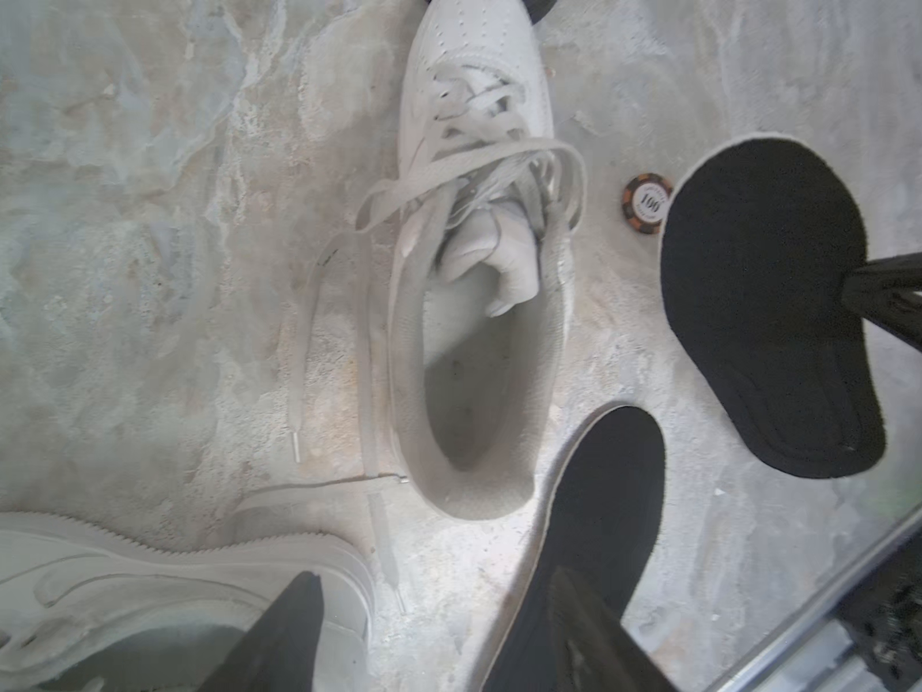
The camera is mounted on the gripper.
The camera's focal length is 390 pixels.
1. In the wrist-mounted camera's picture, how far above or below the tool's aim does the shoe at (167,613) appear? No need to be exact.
Down by 66 millimeters
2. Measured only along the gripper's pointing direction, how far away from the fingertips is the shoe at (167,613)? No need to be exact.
Approx. 34 millimeters
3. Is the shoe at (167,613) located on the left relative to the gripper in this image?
Yes
